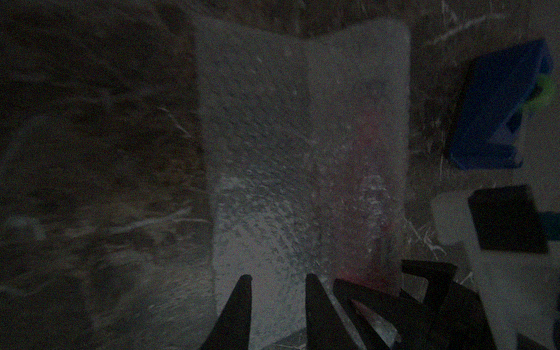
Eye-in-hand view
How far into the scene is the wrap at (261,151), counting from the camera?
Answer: 16.3 centimetres
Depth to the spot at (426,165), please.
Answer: 27.4 centimetres
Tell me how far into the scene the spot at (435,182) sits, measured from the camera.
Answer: 29.1 centimetres
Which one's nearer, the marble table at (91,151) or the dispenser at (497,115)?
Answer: the marble table
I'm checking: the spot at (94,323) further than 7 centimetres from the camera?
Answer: yep
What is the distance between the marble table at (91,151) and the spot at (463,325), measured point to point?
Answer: 25.1 centimetres
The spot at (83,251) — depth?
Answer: 11.9 centimetres
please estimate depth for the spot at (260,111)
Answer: 15.9 centimetres
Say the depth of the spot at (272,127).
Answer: 16.5 centimetres
